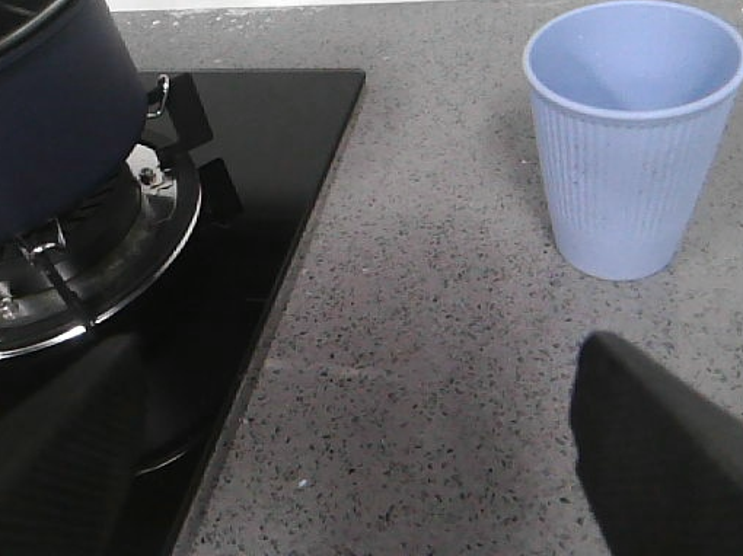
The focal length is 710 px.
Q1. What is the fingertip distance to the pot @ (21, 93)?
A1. Roughly 23.6 cm.

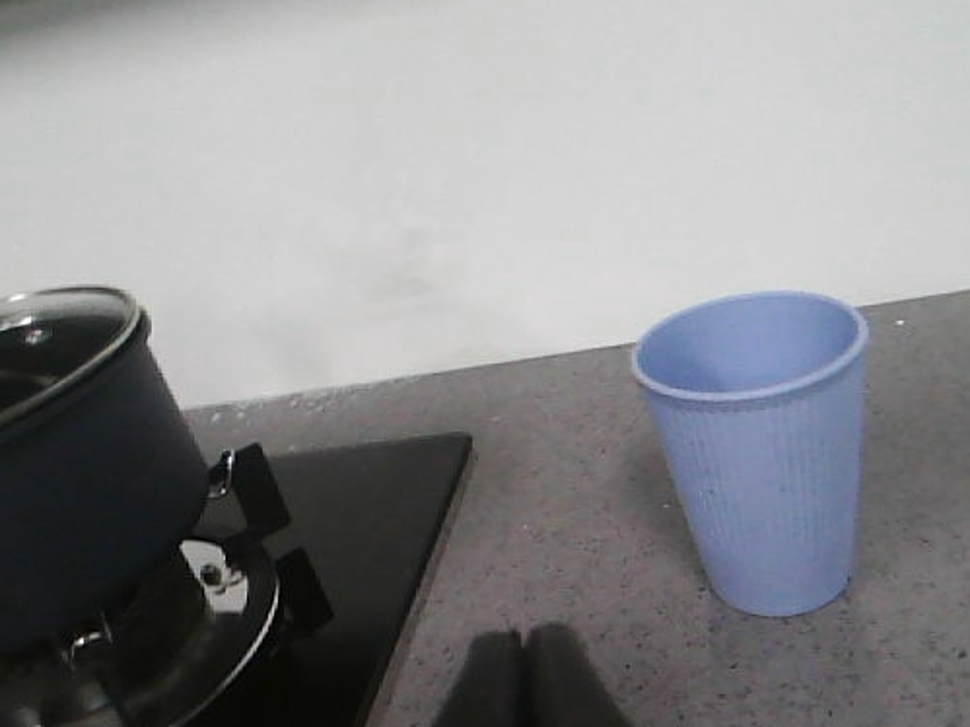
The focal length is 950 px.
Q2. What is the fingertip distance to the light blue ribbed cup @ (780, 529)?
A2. Roughly 23.0 cm.

